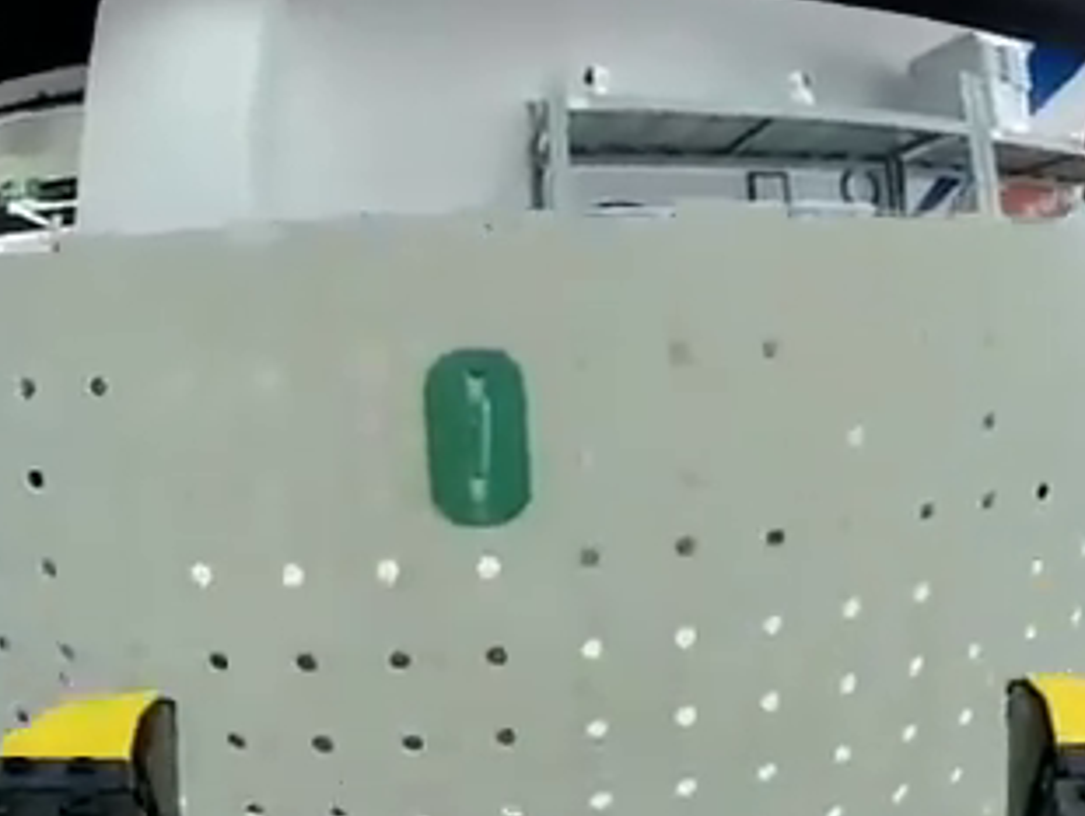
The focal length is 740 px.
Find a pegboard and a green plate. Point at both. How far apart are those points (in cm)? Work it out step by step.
Pegboard: at (600, 653), depth ≈ 18.8 cm
Green plate: at (477, 439), depth ≈ 18.3 cm
Gap across the image ≈ 6.7 cm
Depth gap = 18.8 - 18.3 = 0.5 cm
Distance = √(gap across the image² + depth gap²) = √(6.7² + 0.5²) = 6.7 cm
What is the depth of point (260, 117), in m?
2.321
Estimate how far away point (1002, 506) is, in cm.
20.7
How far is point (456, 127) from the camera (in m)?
2.627
